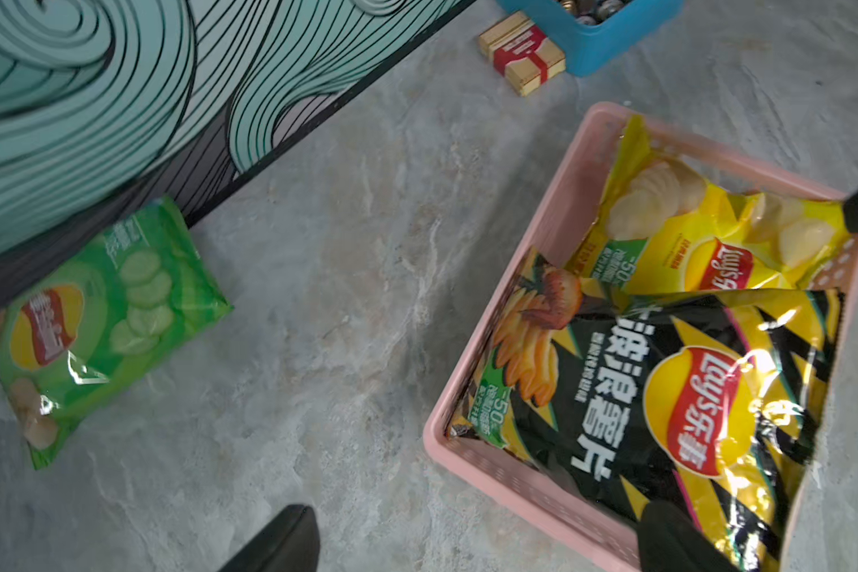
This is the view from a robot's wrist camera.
Can you tell me whether the yellow bag located at (670, 240) or the light green bag located at (123, 304) is farther from the gripper's fingertips? Answer: the light green bag
For the pink basket located at (560, 514), the stationary target, which direction must the light green bag located at (123, 304) be moved horizontally in the image? Answer: right
Relative to the light green bag located at (123, 304), is the pink basket located at (560, 514) up or down in the image? Answer: down
Would the fingertips end up beyond the pink basket located at (560, 514) if the gripper moved forward exactly 2.5 inches? (Y/N) Answer: N
